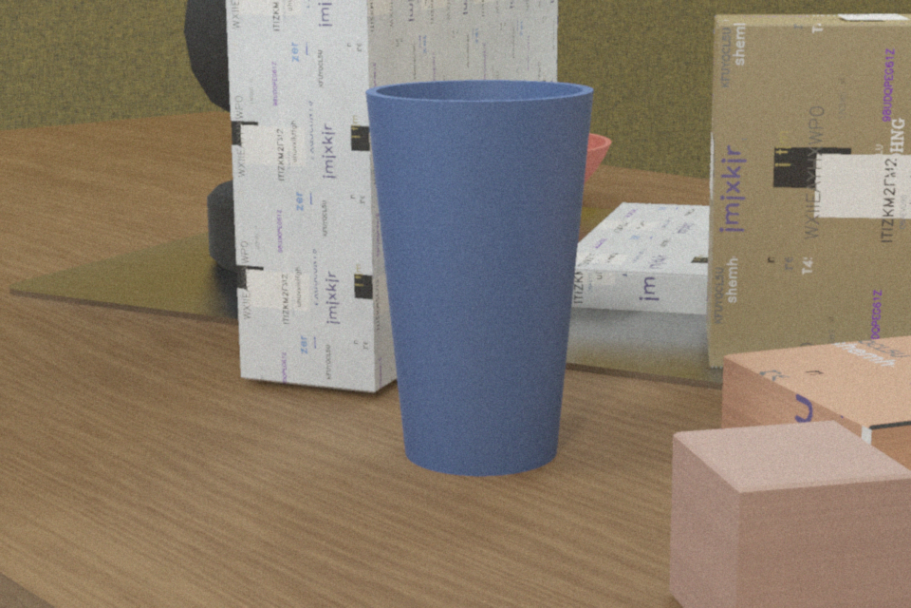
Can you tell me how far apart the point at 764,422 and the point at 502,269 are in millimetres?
94

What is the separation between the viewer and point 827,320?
1.867ft

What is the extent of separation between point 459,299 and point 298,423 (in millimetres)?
96

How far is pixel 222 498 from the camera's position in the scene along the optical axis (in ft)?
1.50

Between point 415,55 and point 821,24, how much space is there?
0.14m

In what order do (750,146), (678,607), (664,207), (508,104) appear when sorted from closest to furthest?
(678,607) → (508,104) → (750,146) → (664,207)

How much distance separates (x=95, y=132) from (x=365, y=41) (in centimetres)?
83.5

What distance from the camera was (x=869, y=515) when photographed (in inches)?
13.68

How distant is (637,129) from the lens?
3.59m

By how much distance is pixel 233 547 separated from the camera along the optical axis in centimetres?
42.0

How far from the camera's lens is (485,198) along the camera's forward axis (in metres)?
0.45

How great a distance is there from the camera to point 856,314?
567mm

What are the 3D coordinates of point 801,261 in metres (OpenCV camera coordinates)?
(0.122, -0.015, 0.565)

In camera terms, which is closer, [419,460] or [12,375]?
[419,460]

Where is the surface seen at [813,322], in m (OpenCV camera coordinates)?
(0.127, 0.007, 0.570)

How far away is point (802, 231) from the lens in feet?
1.85

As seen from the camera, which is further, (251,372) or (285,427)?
(251,372)
